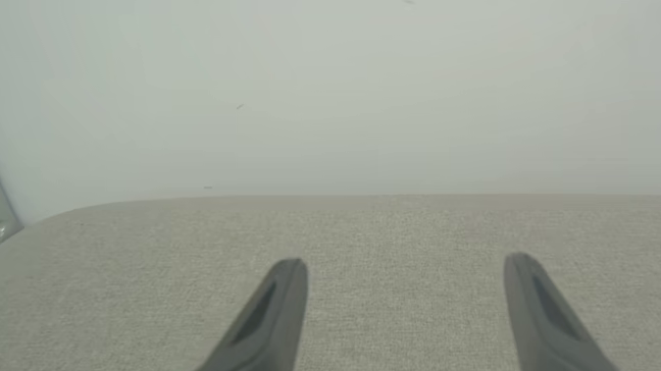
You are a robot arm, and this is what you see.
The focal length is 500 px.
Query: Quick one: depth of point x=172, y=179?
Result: 737 mm.
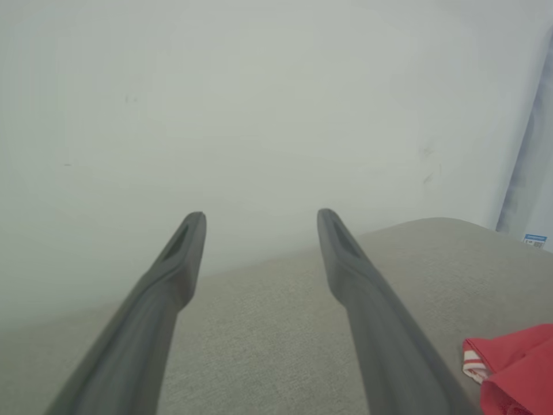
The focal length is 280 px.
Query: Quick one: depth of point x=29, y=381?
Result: 261 mm.
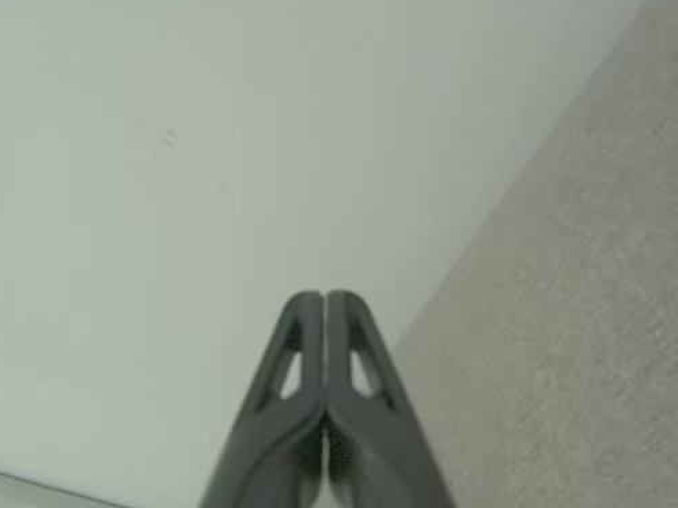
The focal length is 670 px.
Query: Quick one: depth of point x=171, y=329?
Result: 790 mm.
